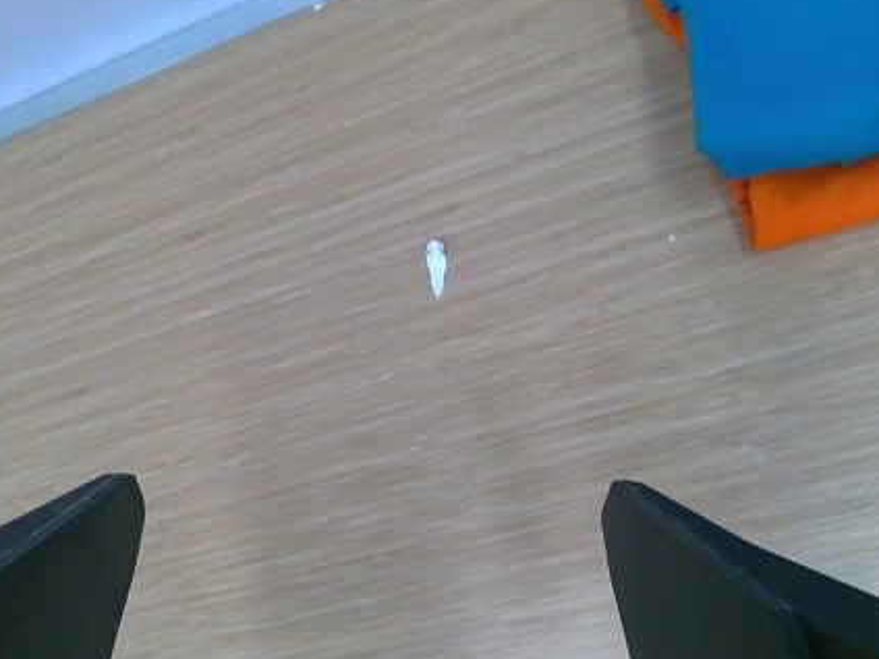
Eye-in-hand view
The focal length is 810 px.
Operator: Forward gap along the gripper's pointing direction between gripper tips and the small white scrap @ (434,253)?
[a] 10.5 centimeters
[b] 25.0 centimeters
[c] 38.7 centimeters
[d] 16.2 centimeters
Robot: b
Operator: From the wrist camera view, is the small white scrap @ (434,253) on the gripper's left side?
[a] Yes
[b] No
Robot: b
